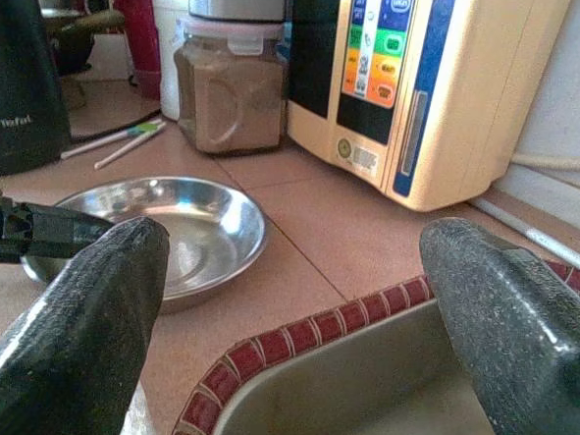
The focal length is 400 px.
Depth to the surface at (217, 292), please.
a: 38.2 centimeters
b: 25.6 centimeters
c: 84.8 centimeters
d: 56.9 centimeters
Answer:
b
Given the surface at (573, 241) and the surface at (57, 320), return the one closer to the camera.
a: the surface at (57, 320)
b: the surface at (573, 241)
Answer:
a
What's the camera's distance to the surface at (125, 375)?
a: 3.2 centimeters
b: 7.0 centimeters
c: 1.5 centimeters
d: 0.7 centimeters
Answer:
b
Would you say the surface at (215, 100) is behind the surface at (378, 263), depth-wise, from the camera's view?
a: No
b: Yes
Answer:
b
Roughly how far is the surface at (573, 241) from the surface at (57, 320) in the actual scene?
a: 24.8 centimeters
b: 41.5 centimeters
Answer:
b
